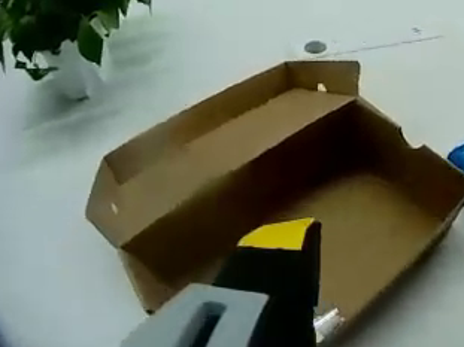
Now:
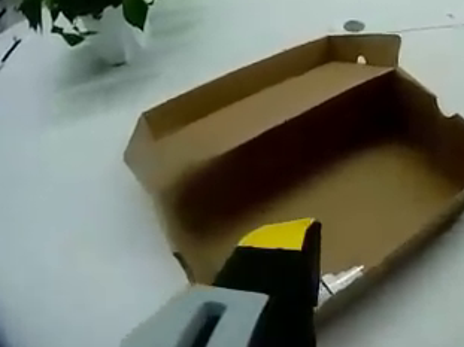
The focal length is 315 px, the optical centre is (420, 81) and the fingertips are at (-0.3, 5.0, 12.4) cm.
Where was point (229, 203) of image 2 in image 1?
[195, 249]
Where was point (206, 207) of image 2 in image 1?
[173, 255]
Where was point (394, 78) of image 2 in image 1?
[355, 108]
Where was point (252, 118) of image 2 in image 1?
[214, 158]
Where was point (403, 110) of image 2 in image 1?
[367, 142]
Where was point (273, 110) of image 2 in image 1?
[235, 149]
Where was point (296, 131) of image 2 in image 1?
[258, 171]
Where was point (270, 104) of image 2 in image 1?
[232, 141]
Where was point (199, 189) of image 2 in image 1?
[164, 237]
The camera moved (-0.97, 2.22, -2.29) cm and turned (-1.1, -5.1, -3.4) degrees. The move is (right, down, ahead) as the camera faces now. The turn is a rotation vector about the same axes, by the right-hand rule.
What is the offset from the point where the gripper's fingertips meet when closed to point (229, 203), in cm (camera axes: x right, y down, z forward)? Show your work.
In image 1: (195, 249)
Lens distortion: too large to triangulate
Depth ≈ 26.0 cm
Right of the camera ≈ -19.5 cm
Down from the camera ≈ 12.5 cm
Offset = (right, down, depth) − fingertips = (-19.5, 12.5, 26.0) − (-0.3, 5.0, 12.4) = (-19.2, 7.5, 13.6) cm
Between the fingers? no
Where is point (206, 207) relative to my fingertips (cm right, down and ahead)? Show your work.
In image 1: (173, 255)
Lens distortion: too large to triangulate
Depth ≈ 23.6 cm
Right of the camera ≈ -20.8 cm
Down from the camera ≈ 12.3 cm
Offset = (right, down, depth) − fingertips = (-20.8, 12.3, 23.6) − (-0.3, 5.0, 12.4) = (-20.5, 7.3, 11.2) cm
Between the fingers? no
